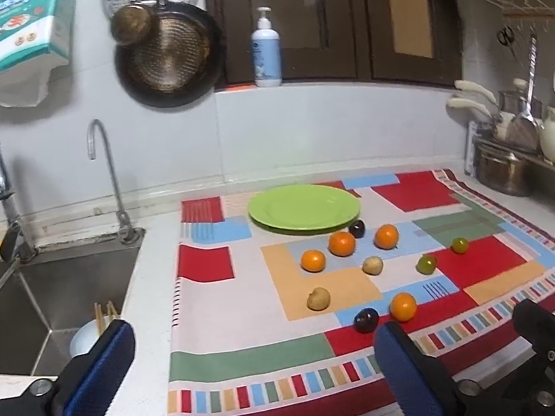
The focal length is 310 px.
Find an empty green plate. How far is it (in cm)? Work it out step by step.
Position in the image: (304, 208)
Edge pixels: (247, 209), (360, 209)
Apparent span = 360 - 247 = 113 px
Real span ≈ 21.8 cm
Distance = focal length × real span / apparent span = 310 × 21.8 / 113 = 59.8 cm
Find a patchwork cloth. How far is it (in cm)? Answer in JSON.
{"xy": [208, 359], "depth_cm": 30.5}
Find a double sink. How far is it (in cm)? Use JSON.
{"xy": [5, 314], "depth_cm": 48.4}
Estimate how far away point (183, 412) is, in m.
0.242
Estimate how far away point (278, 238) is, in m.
0.526
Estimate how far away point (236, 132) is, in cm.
64.6
